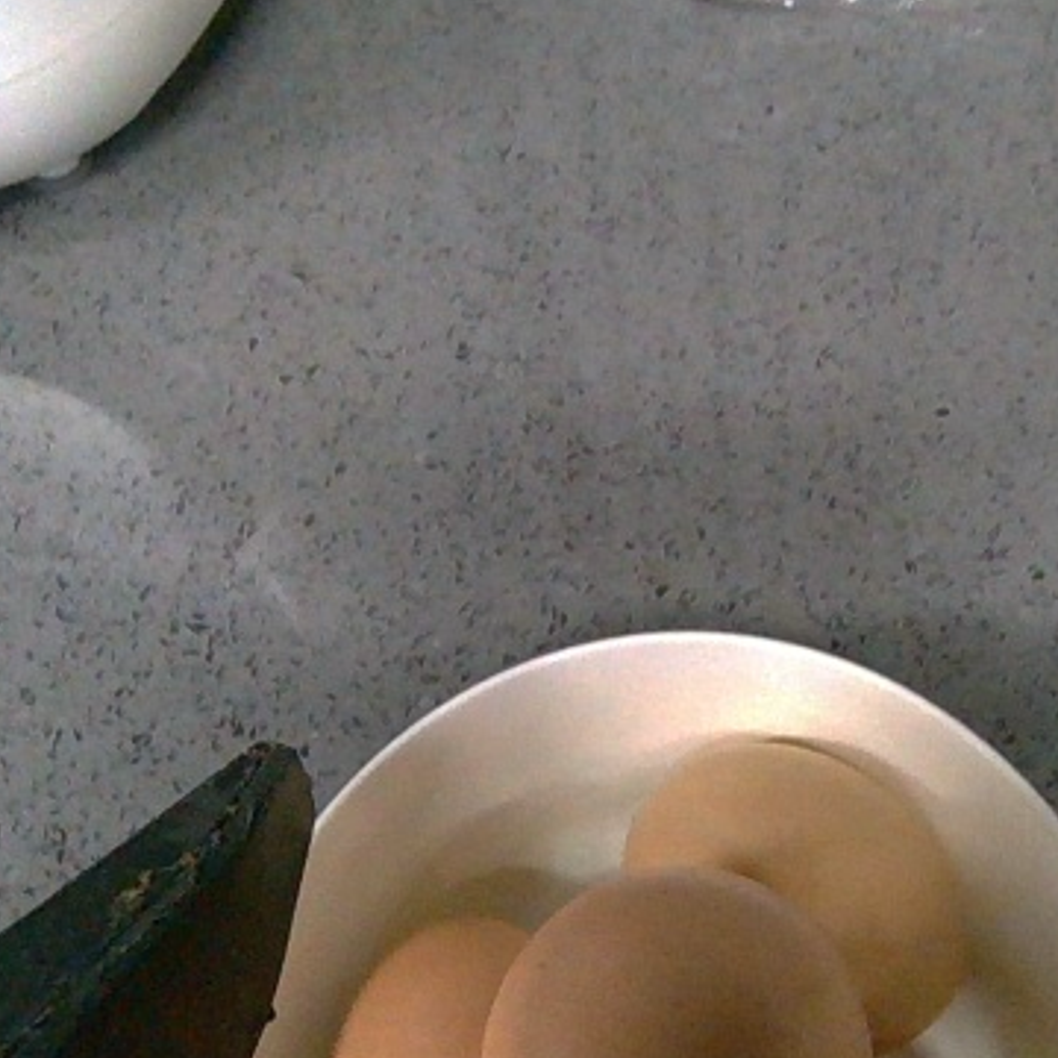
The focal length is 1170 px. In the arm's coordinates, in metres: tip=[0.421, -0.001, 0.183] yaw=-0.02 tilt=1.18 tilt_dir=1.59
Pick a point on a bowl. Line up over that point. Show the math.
Bowl: pixel (501, 800)
Going straight down, the gripper lands at: (768, 886)
Error right in the image ≈ -0.041 m
Error up in the image ≈ 0.030 m
Image right, in the arm's axes = (cos(yaw), sin(yaw)) = (cos(-0.02), sin(-0.02)) = (1.000, -0.020)
Image up, in the arm's axes = (-sin(yaw), cos(yaw)) = (0.020, 1.000)
Move = error right × image right + error up × image up = -0.041 × (1.000, -0.020) + 0.030 × (0.020, 1.000) = (-0.040, 0.031) m
Target = tip + move = (0.421, -0.001) + (-0.040, 0.031) = (0.381, 0.030) m
Distance to move = √((-0.040)² + 0.031²) = 0.051 m
Lined up to begin with (within 0.02 m)? 0.051 ≥ 0.02, so no
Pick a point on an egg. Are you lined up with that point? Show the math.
Egg: pixel (677, 1035)
Going straight down, the gripper lands at: (768, 886)
Error right in the image ≈ -0.010 m
Error up in the image ≈ -0.015 m
Image right, in the arm's axes = (cos(yaw), sin(yaw)) = (cos(-0.02), sin(-0.02)) = (1.000, -0.020)
Image up, in the arm's axes = (-sin(yaw), cos(yaw)) = (0.020, 1.000)
Move = error right × image right + error up × image up = -0.010 × (1.000, -0.020) + (-0.015) × (0.020, 1.000) = (-0.010, -0.015) m
Target = tip + move = (0.421, -0.001) + (-0.010, -0.015) = (0.411, -0.016) m
Distance to move = √((-0.010)² + (-0.015)²) = 0.018 m
Lined up (within 0.02 m)? 0.018 < 0.02, so yes
